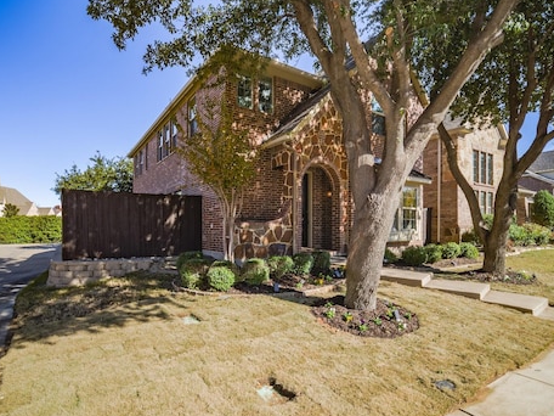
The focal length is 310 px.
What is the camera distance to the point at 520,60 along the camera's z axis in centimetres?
915

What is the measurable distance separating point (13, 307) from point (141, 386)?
5.15m

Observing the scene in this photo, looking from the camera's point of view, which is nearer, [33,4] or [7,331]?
[7,331]

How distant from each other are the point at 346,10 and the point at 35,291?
30.0ft

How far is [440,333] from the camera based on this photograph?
5.03 meters

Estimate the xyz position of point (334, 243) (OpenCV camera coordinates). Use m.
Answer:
(2.03, 1.36, 11.51)

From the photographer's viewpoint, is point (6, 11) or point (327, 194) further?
point (327, 194)

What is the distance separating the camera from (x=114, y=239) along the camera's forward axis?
9.71 meters

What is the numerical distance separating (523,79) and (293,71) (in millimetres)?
7114

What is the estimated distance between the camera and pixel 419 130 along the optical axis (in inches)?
228

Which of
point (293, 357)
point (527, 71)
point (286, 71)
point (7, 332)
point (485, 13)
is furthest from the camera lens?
point (286, 71)

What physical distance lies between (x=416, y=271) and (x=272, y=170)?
5324 mm

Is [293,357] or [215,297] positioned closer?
[293,357]

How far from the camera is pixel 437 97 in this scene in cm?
572

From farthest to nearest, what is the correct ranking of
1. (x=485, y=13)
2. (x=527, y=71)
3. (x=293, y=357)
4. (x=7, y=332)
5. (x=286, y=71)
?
1. (x=286, y=71)
2. (x=527, y=71)
3. (x=485, y=13)
4. (x=7, y=332)
5. (x=293, y=357)

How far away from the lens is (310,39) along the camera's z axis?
661 cm

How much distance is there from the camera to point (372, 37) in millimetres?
10471

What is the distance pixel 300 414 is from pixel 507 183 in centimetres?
903

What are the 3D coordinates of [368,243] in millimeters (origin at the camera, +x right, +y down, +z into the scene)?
(1567, 654, 5574)

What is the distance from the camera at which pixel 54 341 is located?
4.40m

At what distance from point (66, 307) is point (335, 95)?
6925 mm

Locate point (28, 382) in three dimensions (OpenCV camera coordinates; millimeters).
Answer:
(-2846, 2000, 3235)

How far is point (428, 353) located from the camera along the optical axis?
4.33 metres
